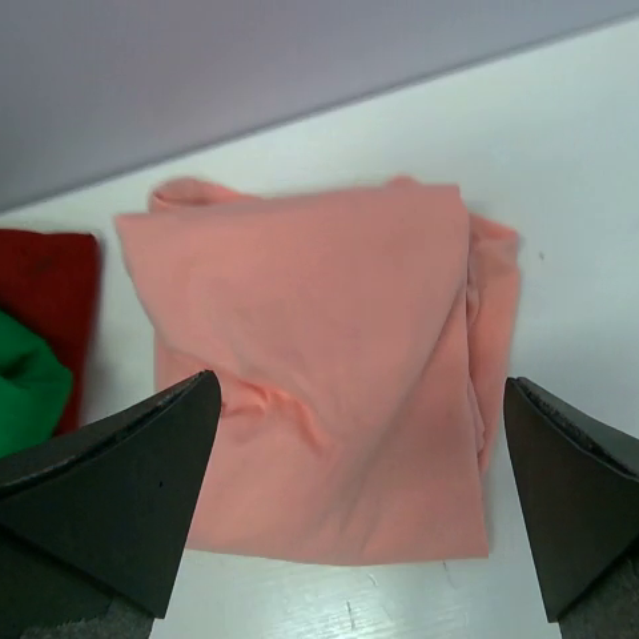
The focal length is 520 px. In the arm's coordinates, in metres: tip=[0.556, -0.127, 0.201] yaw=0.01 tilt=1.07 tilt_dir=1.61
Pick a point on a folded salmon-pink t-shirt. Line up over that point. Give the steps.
Folded salmon-pink t-shirt: pixel (316, 320)
Where the gripper would land: (386, 404)
Offset right in the picture ≈ -0.041 m
Offset up in the picture ≈ 0.047 m
Picture right, in the arm's axes = (cos(yaw), sin(yaw)) = (cos(0.01), sin(0.01)) = (1.000, 0.010)
Picture up, in the arm's axes = (-sin(yaw), cos(yaw)) = (-0.010, 1.000)
Move = offset right × picture right + offset up × picture up = -0.041 × (1.000, 0.010) + 0.047 × (-0.010, 1.000) = (-0.041, 0.047) m
Goal = tip + move = (0.556, -0.127) + (-0.041, 0.047) = (0.515, -0.080) m
Length of the move = √((-0.041)² + 0.047²) = 0.062 m
Already lined up (within 0.02 m)? 0.062 ≥ 0.02, so no
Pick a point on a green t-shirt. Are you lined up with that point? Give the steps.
Green t-shirt: pixel (3, 378)
Where the gripper would land: (386, 404)
Offset right in the picture ≈ -0.207 m
Offset up in the picture ≈ 0.010 m
Picture right, in the arm's axes = (cos(yaw), sin(yaw)) = (cos(0.01), sin(0.01)) = (1.000, 0.010)
Picture up, in the arm's axes = (-sin(yaw), cos(yaw)) = (-0.010, 1.000)
Move = offset right × picture right + offset up × picture up = -0.207 × (1.000, 0.010) + 0.010 × (-0.010, 1.000) = (-0.207, 0.008) m
Goal = tip + move = (0.556, -0.127) + (-0.207, 0.008) = (0.349, -0.119) m
Length of the move = √((-0.207)² + 0.008²) = 0.207 m
Lined up (within 0.02 m)? 0.207 ≥ 0.02, so no
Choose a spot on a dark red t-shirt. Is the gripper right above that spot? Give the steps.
Dark red t-shirt: pixel (43, 273)
Where the gripper would land: (386, 404)
Offset right in the picture ≈ -0.221 m
Offset up in the picture ≈ 0.080 m
Picture right, in the arm's axes = (cos(yaw), sin(yaw)) = (cos(0.01), sin(0.01)) = (1.000, 0.010)
Picture up, in the arm's axes = (-sin(yaw), cos(yaw)) = (-0.010, 1.000)
Move = offset right × picture right + offset up × picture up = -0.221 × (1.000, 0.010) + 0.080 × (-0.010, 1.000) = (-0.222, 0.078) m
Goal = tip + move = (0.556, -0.127) + (-0.222, 0.078) = (0.334, -0.049) m
Length of the move = √((-0.222)² + 0.078²) = 0.235 m
Lined up (within 0.02 m)? 0.235 ≥ 0.02, so no
